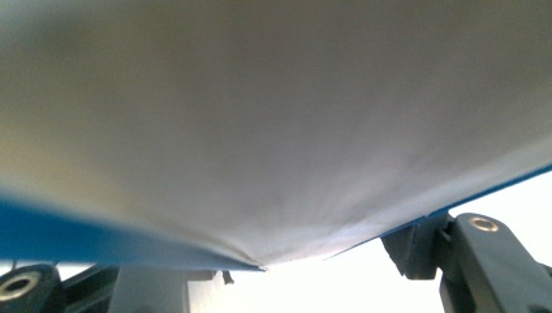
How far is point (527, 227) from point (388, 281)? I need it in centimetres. 12.1 centimetres.
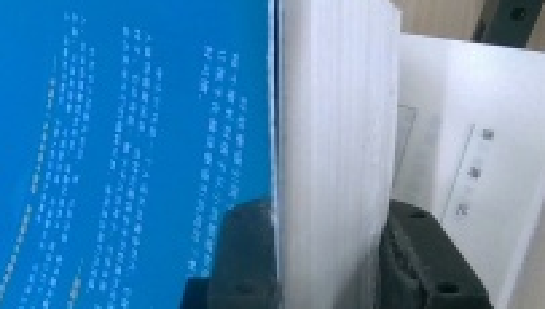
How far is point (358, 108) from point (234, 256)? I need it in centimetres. 3.1 centimetres.
